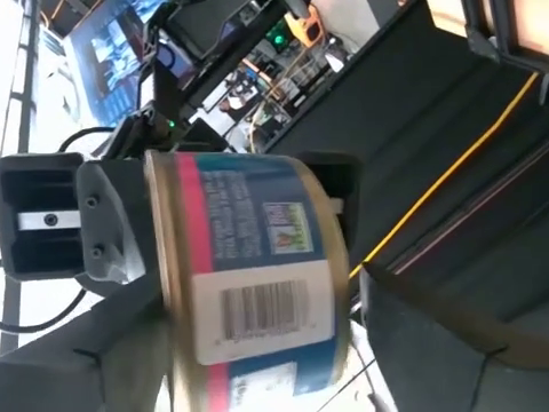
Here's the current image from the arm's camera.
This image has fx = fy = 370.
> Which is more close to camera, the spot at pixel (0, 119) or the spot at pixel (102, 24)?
spot at pixel (102, 24)
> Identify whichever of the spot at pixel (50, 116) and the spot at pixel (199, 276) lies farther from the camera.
spot at pixel (50, 116)
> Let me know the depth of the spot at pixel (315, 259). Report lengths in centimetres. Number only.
9.1
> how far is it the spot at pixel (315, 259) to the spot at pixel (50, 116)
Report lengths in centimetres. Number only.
368.0
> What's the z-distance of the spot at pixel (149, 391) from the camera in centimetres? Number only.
7.3
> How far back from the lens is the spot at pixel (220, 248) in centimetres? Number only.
8.4
